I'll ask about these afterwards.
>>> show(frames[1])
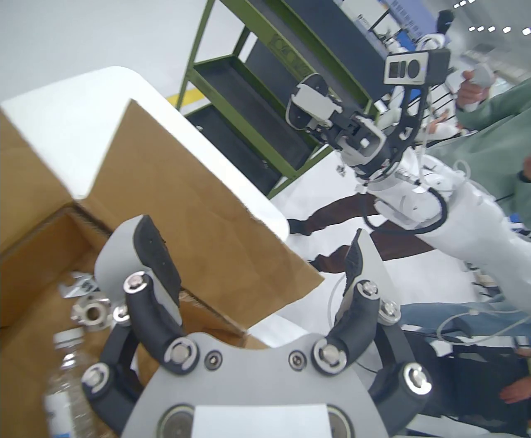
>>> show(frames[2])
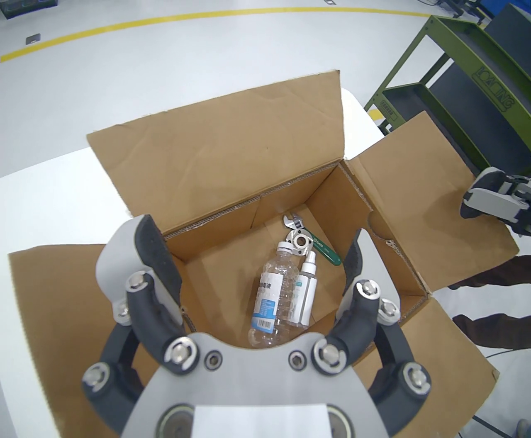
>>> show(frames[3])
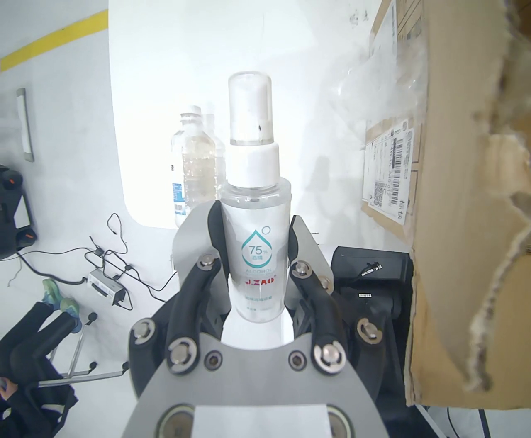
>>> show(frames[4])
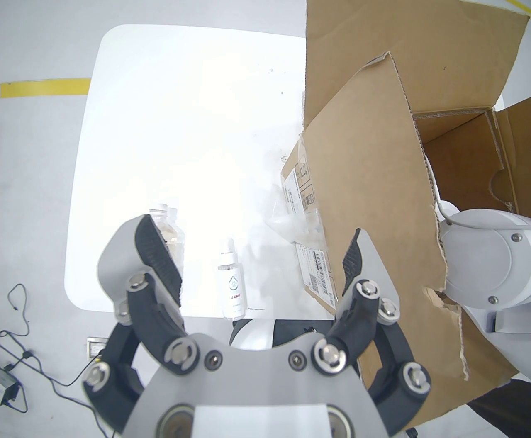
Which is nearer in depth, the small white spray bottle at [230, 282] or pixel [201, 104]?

When the small white spray bottle at [230, 282] and pixel [201, 104] are compared by distance to the camera, the closer is the small white spray bottle at [230, 282].

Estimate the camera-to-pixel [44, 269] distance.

The distance from the camera to pixel [44, 269] is 34.3 in.

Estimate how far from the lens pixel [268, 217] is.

The distance from the camera to pixel [268, 217] is 15.2 in.

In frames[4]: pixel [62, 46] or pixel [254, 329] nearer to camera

Of pixel [62, 46] and pixel [254, 329], the camera is closer to pixel [254, 329].

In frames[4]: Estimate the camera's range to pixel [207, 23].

The camera is separated from pixel [207, 23] by 44.2 in.

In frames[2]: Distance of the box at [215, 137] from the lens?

The box at [215, 137] lies at roughly 8.7 in from the camera.

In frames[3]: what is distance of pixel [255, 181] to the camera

The distance from the camera to pixel [255, 181] is 3.9 in.

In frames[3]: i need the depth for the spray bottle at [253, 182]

The z-distance from the camera to the spray bottle at [253, 182] is 3.9 in.

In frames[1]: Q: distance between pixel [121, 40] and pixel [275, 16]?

Measured in 3D, the distance from pixel [121, 40] to pixel [275, 16] is 45.4 in.

